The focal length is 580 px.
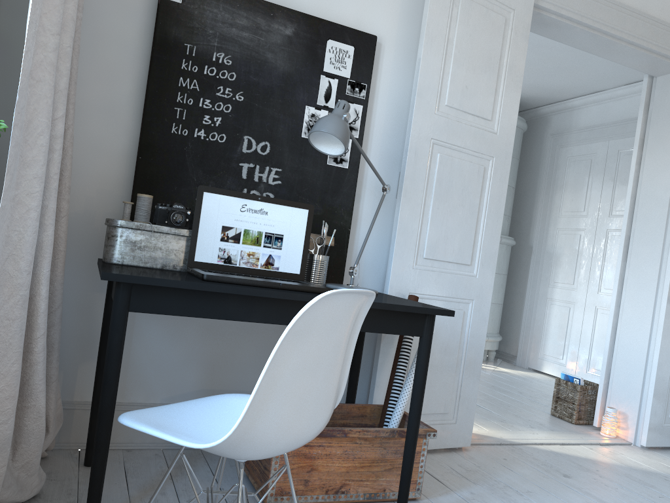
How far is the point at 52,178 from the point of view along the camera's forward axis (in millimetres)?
1565

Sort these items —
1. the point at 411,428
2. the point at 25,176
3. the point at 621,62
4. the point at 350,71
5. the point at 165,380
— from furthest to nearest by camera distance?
the point at 621,62 > the point at 350,71 > the point at 165,380 > the point at 411,428 > the point at 25,176

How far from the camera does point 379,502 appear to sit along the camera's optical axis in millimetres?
2180

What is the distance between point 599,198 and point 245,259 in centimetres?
443

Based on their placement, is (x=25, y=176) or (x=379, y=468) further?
(x=379, y=468)

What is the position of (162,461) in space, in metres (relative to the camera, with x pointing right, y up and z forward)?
(-0.67, -0.78, 2.27)

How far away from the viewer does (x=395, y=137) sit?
2.77m

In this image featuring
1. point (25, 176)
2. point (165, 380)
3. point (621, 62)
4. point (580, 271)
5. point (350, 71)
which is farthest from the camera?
point (580, 271)

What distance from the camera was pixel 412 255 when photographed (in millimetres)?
2665

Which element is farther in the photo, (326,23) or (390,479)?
(326,23)

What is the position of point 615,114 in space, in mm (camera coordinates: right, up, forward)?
(2662, 1403, 5509)

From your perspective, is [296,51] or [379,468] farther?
[296,51]

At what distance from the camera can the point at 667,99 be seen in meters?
3.63

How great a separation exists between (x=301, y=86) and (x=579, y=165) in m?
4.16

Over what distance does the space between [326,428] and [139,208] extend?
1032 millimetres

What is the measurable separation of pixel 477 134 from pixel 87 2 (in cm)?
179

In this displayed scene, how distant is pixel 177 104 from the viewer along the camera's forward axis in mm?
2315

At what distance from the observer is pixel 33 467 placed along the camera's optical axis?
1.71 m

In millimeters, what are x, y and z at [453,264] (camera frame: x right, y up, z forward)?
(576, -13, 2815)

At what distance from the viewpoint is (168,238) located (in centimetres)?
203

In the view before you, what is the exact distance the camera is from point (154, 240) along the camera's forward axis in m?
2.01

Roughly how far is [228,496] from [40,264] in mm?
1034

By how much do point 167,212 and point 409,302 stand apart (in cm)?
92
